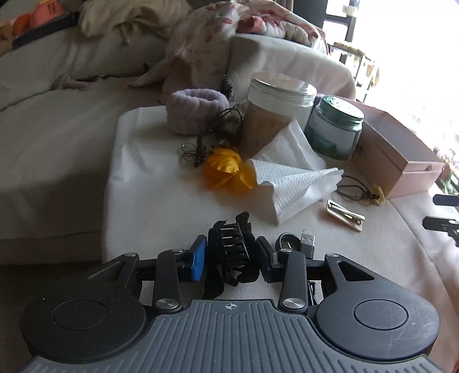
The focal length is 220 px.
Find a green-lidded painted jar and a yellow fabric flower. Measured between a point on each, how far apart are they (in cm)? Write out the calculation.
Green-lidded painted jar: at (333, 128), depth ≈ 24.3 cm
Yellow fabric flower: at (223, 167), depth ≈ 20.5 cm
Gap across the image ≈ 14.9 cm
Depth gap = 24.3 - 20.5 = 3.8 cm
Straight-line distance = sqrt(gap across the image^2 + depth gap^2) = sqrt(14.9^2 + 3.8^2) = 15.4 cm
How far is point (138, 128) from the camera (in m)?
0.282
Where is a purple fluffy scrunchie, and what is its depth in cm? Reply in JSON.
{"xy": [188, 108], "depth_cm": 25.8}
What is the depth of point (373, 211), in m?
0.227
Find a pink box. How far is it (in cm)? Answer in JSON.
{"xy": [389, 155], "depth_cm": 22.8}
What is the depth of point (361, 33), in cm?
169.1
